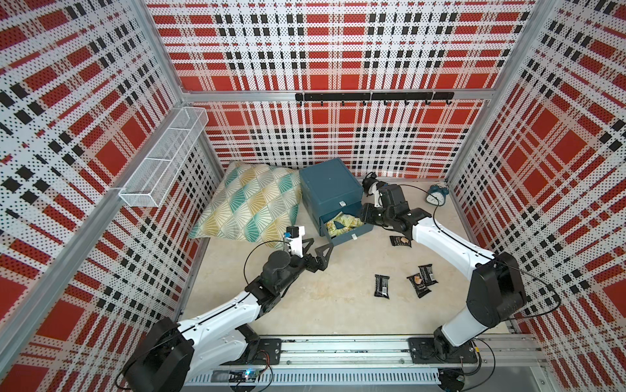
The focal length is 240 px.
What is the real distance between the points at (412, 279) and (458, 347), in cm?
28.1
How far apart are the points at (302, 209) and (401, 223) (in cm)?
57.9
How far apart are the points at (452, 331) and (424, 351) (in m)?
0.181
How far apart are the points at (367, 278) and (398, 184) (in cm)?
56.5
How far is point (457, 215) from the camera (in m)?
1.104
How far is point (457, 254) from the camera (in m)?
0.506
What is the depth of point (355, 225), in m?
0.954
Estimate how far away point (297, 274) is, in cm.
69.1
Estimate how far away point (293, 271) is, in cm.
67.9
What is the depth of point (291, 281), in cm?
67.6
